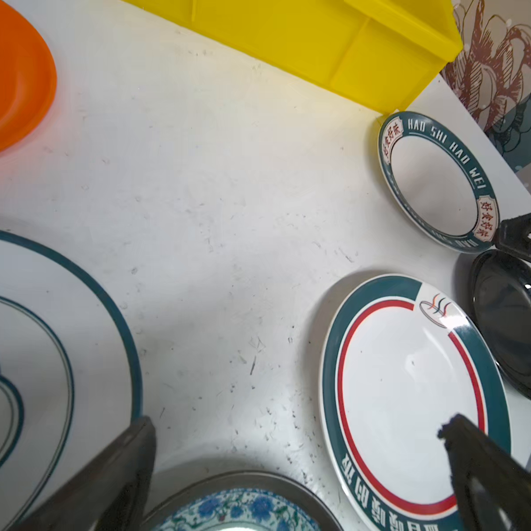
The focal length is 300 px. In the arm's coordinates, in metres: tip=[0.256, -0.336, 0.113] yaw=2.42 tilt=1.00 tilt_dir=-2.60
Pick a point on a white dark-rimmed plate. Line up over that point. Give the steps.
White dark-rimmed plate: pixel (409, 367)
Where the gripper would land: (227, 424)
Offset right in the picture ~ 0.148 m
Offset up in the picture ~ 0.038 m
Picture right, in the arm's axes = (cos(yaw), sin(yaw)) = (cos(2.42), sin(2.42)) = (-0.751, 0.661)
Picture up, in the arm's axes = (-sin(yaw), cos(yaw)) = (-0.661, -0.751)
Move = offset right * picture right + offset up * picture up = 0.148 * (-0.751, 0.661) + 0.038 * (-0.661, -0.751) = (-0.136, 0.069) m
New position = tip + move = (0.256, -0.336) + (-0.136, 0.069) = (0.120, -0.267) m
Distance to move = sqrt((-0.136)**2 + 0.069**2) = 0.153 m
Already lined up (within 0.02 m)? 0.153 >= 0.02, so no
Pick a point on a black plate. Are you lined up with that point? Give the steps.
Black plate: pixel (515, 310)
Where the gripper would land: (227, 424)
Offset right in the picture ~ 0.310 m
Offset up in the picture ~ 0.102 m
Picture right, in the arm's axes = (cos(yaw), sin(yaw)) = (cos(2.42), sin(2.42)) = (-0.751, 0.661)
Picture up, in the arm's axes = (-sin(yaw), cos(yaw)) = (-0.661, -0.751)
Move = offset right * picture right + offset up * picture up = 0.310 * (-0.751, 0.661) + 0.102 * (-0.661, -0.751) = (-0.300, 0.128) m
New position = tip + move = (0.256, -0.336) + (-0.300, 0.128) = (-0.044, -0.208) m
Distance to move = sqrt((-0.300)**2 + 0.128**2) = 0.326 m
Lined up (within 0.02 m)? 0.326 >= 0.02, so no
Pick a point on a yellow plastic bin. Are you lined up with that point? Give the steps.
Yellow plastic bin: pixel (370, 48)
Where the gripper would land: (227, 424)
Offset right in the picture ~ 0.102 m
Offset up in the picture ~ 0.327 m
Picture right, in the arm's axes = (cos(yaw), sin(yaw)) = (cos(2.42), sin(2.42)) = (-0.751, 0.661)
Picture up, in the arm's axes = (-sin(yaw), cos(yaw)) = (-0.661, -0.751)
Move = offset right * picture right + offset up * picture up = 0.102 * (-0.751, 0.661) + 0.327 * (-0.661, -0.751) = (-0.293, -0.178) m
New position = tip + move = (0.256, -0.336) + (-0.293, -0.178) = (-0.037, -0.514) m
Distance to move = sqrt((-0.293)**2 + (-0.178)**2) = 0.343 m
Lined up (within 0.02 m)? 0.343 >= 0.02, so no
